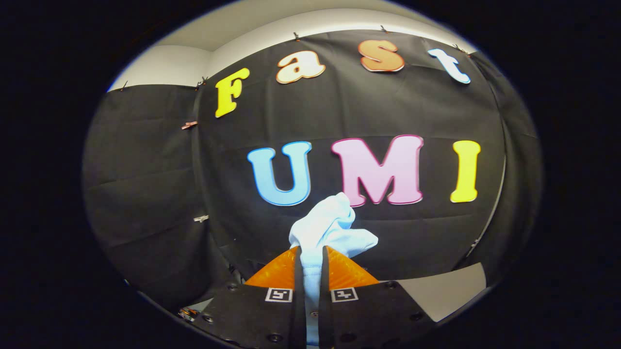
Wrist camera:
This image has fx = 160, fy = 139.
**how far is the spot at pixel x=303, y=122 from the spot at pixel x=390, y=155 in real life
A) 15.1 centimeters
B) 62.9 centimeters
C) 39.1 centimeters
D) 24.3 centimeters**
C

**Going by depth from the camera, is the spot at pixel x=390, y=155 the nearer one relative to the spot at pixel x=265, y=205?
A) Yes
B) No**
A

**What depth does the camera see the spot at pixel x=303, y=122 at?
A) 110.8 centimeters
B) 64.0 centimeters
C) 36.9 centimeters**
B

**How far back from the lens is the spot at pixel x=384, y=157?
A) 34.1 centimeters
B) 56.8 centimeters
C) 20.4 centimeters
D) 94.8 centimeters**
B

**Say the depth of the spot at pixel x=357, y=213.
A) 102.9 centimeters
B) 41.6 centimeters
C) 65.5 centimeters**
C

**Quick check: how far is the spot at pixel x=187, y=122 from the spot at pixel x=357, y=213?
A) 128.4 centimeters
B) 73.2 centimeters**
A

